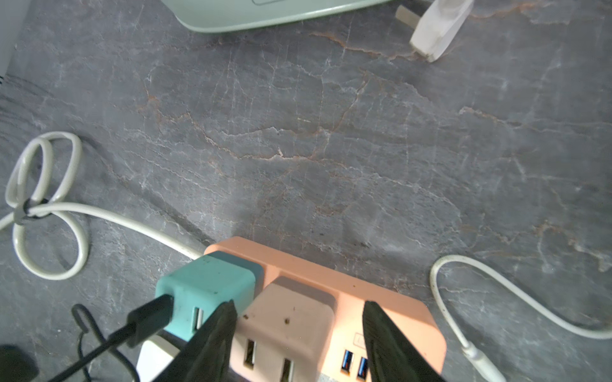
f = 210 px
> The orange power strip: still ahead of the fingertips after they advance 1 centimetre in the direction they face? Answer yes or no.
Yes.
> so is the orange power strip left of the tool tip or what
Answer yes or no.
No.
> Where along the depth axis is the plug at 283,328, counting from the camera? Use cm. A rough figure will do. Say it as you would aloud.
Nine centimetres.
